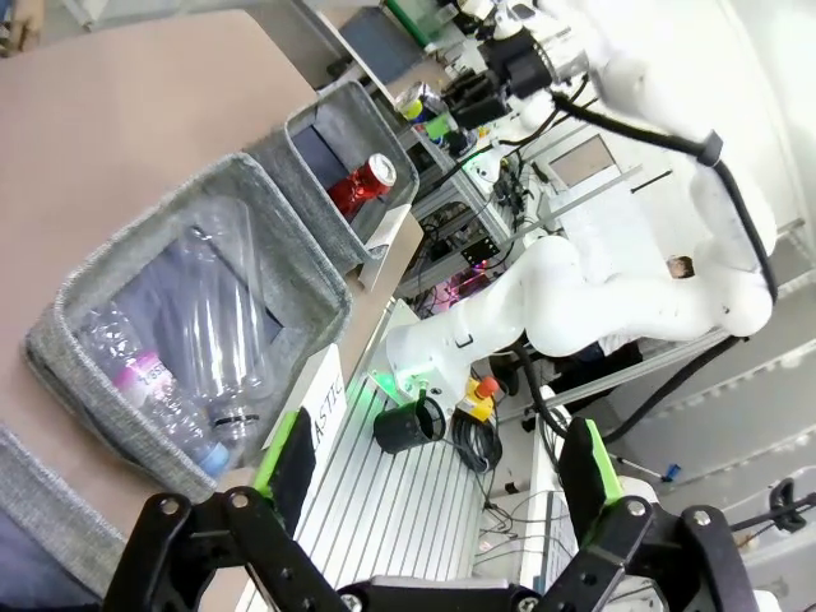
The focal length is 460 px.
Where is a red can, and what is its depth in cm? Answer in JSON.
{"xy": [372, 179], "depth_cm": 61.8}
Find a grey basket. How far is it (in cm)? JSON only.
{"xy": [341, 130], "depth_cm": 75.8}
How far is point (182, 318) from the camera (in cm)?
43.1
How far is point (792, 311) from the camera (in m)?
2.353
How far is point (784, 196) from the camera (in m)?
2.468
